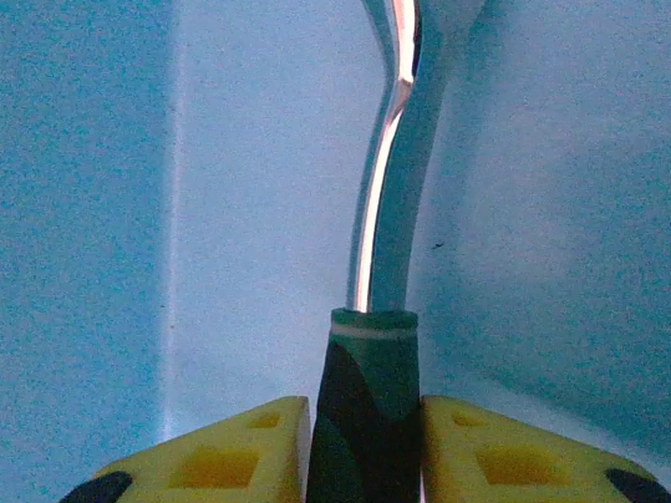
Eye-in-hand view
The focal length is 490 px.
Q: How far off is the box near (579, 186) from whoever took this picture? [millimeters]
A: Approximately 90mm.
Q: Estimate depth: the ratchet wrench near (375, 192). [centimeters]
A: Approximately 8cm.
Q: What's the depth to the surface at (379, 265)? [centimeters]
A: Approximately 8cm.
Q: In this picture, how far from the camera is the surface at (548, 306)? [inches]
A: Approximately 4in.
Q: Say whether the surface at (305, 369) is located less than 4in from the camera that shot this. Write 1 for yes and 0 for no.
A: 0
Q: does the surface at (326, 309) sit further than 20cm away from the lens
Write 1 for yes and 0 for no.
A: 0
